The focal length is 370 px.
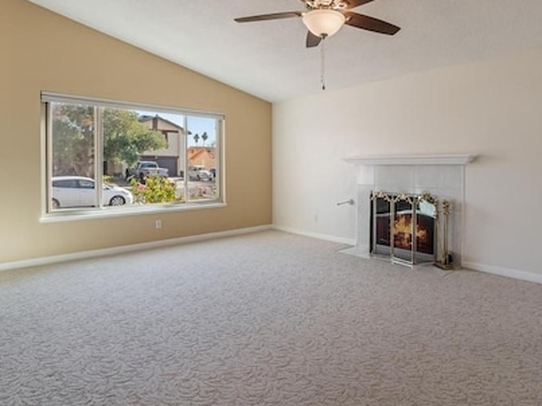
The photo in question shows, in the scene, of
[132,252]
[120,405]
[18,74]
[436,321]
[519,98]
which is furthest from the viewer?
[132,252]

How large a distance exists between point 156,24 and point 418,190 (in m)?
3.91

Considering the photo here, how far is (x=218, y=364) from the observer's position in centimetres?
251

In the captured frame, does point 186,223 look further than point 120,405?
Yes

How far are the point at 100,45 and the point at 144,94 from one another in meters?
0.84

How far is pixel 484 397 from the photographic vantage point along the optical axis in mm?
1983

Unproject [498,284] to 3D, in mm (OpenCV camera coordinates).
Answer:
(2378, 846, 3720)

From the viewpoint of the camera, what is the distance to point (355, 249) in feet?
17.9

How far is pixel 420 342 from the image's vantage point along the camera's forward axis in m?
2.62

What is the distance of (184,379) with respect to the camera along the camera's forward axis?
2368 mm

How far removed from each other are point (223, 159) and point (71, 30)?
2813mm

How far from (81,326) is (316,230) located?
3962 millimetres

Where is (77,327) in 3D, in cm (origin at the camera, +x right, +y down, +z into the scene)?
(-145, 93, 318)

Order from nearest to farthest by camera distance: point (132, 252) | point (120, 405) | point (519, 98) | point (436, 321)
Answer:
point (120, 405)
point (436, 321)
point (519, 98)
point (132, 252)

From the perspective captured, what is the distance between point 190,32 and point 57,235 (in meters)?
3.10

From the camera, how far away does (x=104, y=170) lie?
5.63 m

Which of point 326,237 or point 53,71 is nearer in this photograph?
point 53,71

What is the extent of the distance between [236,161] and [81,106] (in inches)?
98.0

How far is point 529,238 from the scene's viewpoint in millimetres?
3767

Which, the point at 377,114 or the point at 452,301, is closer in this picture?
the point at 452,301

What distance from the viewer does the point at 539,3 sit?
111 inches

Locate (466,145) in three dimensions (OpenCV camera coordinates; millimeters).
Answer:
(2371, -693, 4239)

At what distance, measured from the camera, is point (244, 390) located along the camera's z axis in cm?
222
